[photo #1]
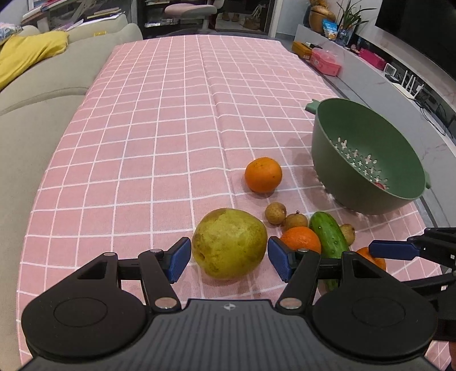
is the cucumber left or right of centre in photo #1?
right

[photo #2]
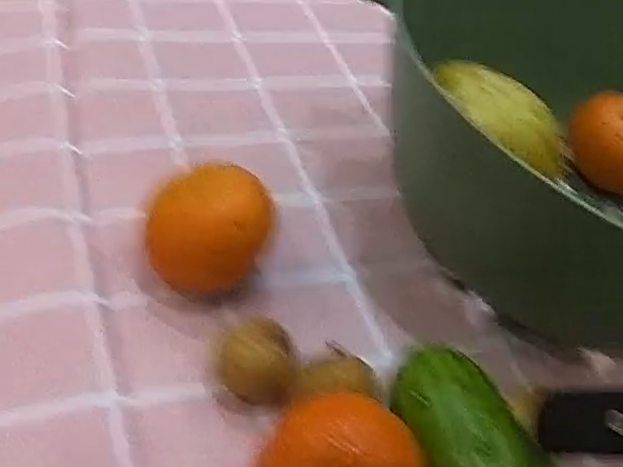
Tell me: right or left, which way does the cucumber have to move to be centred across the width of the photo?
left

